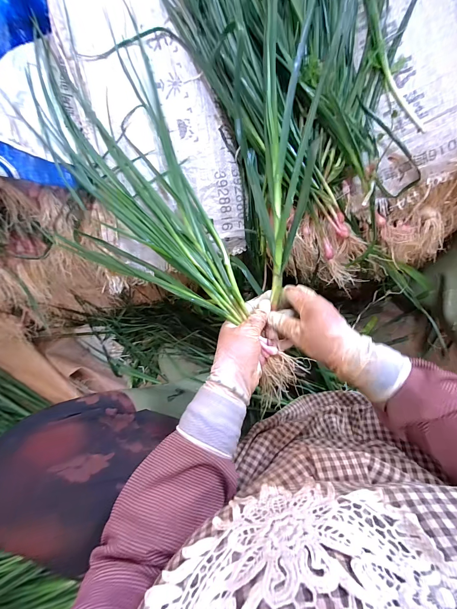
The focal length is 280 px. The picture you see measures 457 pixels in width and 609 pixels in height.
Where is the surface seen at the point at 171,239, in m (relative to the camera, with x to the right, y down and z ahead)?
(-0.075, -0.085, 0.371)

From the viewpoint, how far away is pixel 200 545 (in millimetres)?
185

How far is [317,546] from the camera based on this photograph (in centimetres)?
15.8

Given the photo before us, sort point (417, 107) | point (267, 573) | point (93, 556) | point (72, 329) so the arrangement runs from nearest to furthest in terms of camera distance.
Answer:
1. point (267, 573)
2. point (93, 556)
3. point (417, 107)
4. point (72, 329)

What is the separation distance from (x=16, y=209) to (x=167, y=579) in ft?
1.557

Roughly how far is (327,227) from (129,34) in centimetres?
40.9

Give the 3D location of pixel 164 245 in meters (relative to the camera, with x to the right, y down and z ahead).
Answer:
(-0.082, -0.075, 0.366)

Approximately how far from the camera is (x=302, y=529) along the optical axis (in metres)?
0.172

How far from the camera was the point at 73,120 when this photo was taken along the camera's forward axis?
40.9 cm

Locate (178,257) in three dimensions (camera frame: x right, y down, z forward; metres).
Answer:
(-0.063, -0.060, 0.362)

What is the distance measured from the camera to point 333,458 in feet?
0.898

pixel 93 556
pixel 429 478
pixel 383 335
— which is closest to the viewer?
pixel 93 556

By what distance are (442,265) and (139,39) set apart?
2.034 ft

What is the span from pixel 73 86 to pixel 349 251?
471 mm

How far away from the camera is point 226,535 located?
0.187 metres

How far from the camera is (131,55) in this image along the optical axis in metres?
0.419

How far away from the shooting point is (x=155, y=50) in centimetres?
42.5

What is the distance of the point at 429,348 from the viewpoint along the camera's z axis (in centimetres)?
59.6

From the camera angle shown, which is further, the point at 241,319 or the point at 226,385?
the point at 241,319

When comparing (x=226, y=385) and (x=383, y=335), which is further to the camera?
(x=383, y=335)

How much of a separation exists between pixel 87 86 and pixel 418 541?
1.955ft

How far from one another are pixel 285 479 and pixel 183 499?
3.81 inches
